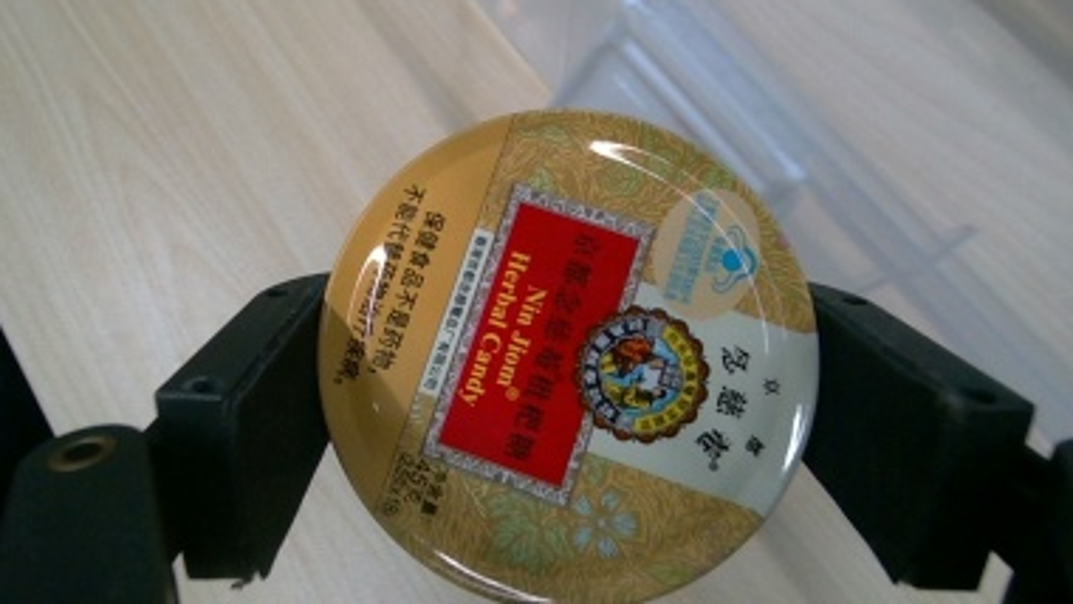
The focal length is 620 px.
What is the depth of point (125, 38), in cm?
26.6
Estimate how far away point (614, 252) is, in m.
0.074
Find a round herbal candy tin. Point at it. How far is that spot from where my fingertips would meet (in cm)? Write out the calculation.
Where the fingertips would meet: pixel (541, 300), depth ≈ 11.2 cm
Round herbal candy tin: pixel (571, 342), depth ≈ 7.3 cm
Forward = object depth - fingertip depth = 7.3 - 11.2 = -3.9 cm
Right of the fingertips ≈ 0.0 cm
Down from the fingertips ≈ 0.3 cm
Total distance = sqrt(forward^2 + right^2 + down^2) = sqrt((-3.9)^2 + 0.0^2 + 0.3^2) = 3.9 cm
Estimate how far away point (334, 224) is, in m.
0.239
